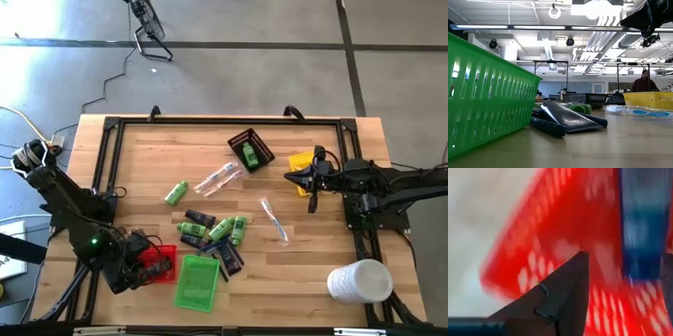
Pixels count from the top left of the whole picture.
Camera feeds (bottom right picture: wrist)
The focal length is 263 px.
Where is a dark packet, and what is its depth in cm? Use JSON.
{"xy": [645, 201], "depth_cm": 15.6}
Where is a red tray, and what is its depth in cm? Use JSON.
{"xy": [581, 201], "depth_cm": 17.8}
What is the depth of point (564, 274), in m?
0.08
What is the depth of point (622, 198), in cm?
15.7
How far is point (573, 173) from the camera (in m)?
0.17
